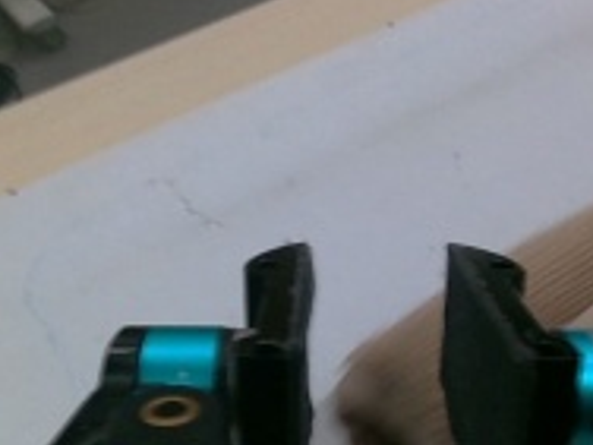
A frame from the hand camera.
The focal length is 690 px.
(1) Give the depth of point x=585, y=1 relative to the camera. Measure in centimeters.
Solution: ~35.8 cm.
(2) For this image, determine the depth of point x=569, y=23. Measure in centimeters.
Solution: ~34.5 cm.
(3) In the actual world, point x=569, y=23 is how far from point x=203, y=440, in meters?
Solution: ~0.337 m.
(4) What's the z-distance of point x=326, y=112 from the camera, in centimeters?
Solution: ~31.1 cm.
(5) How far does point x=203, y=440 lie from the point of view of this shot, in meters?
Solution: ~0.065 m.
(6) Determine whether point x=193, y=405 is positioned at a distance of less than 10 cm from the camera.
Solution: Yes.
